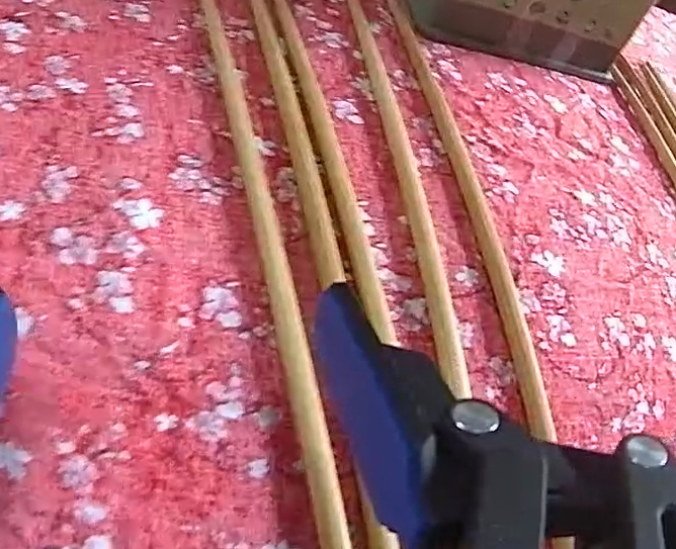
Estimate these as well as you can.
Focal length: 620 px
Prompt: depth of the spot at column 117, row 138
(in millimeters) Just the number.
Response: 192

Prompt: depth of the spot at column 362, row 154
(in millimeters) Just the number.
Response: 227

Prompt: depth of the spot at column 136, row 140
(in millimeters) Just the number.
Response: 194

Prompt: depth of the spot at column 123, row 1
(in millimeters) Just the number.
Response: 233

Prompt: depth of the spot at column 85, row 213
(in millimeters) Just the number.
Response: 172

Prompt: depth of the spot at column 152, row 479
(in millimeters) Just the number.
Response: 141

